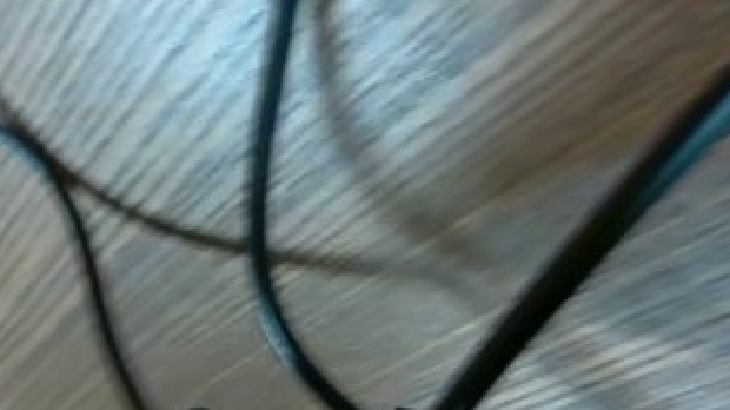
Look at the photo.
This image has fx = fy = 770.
Which of the point at (323, 107) or the point at (248, 331) is the shorter distance from the camera? Answer in a sentence. -> The point at (323, 107) is closer.
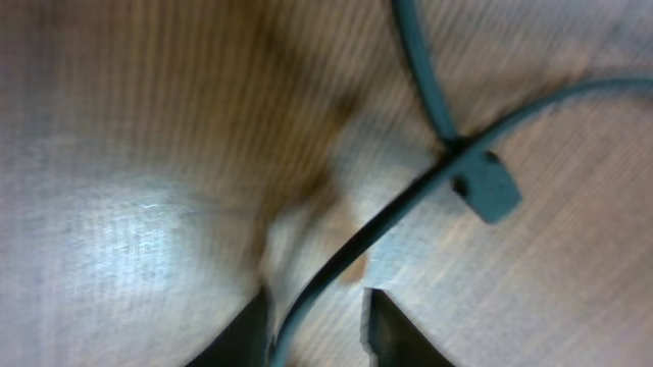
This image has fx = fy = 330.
Which of the point at (311, 352) or the point at (177, 193) is the shorter distance from the camera? Answer in a sentence. -> The point at (177, 193) is closer.
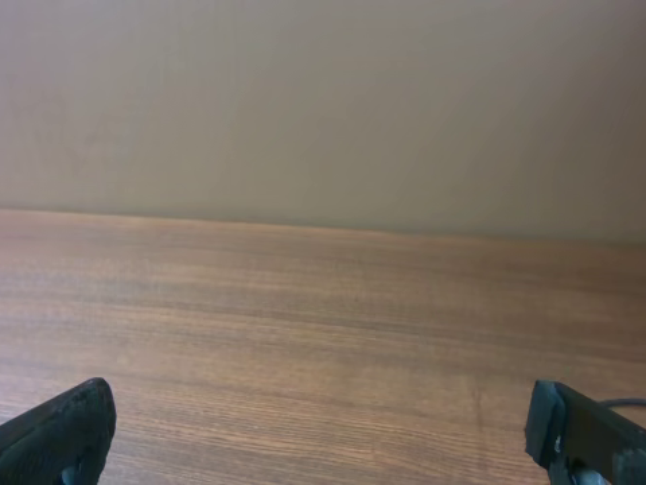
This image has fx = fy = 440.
Which of the point at (350, 89) or the point at (483, 388) is the shorter distance from the camera? Answer in a sentence. -> The point at (483, 388) is closer.
